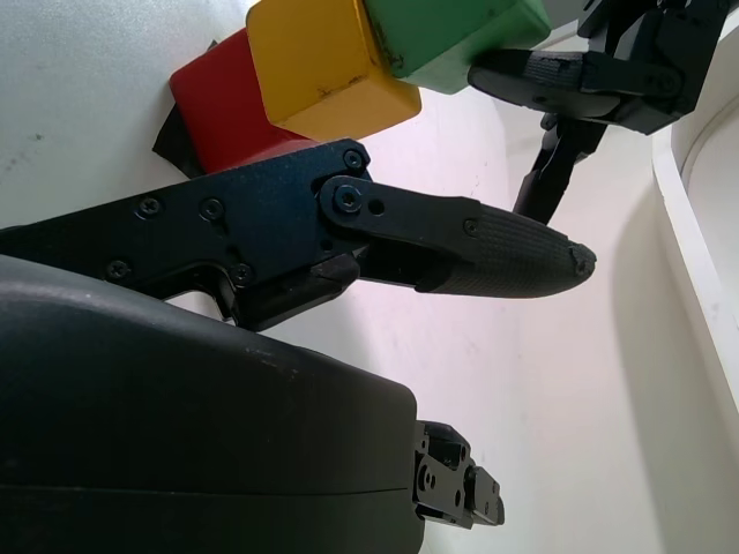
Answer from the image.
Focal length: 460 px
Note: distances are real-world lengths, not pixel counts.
Give me the direct distance from the spot at (686, 75) to the spot at (260, 356). Answer: Approx. 209 millimetres
the spot at (709, 453) or the spot at (413, 249) nearer to camera Answer: The spot at (413, 249)
Which one is more in the foreground, the spot at (686, 75) or the spot at (471, 311)? Answer: The spot at (686, 75)
Estimate how far from the lens the spot at (558, 489) is. Answer: Approx. 607 millimetres
Could you estimate how far the spot at (575, 69) is from the camera? Answer: Approx. 176 millimetres
Where along the depth axis is the spot at (260, 356), counting from the camera? Answer: Approx. 67 millimetres
How far is the spot at (558, 489) located from the spot at (709, 453)? Answer: Approx. 190 millimetres
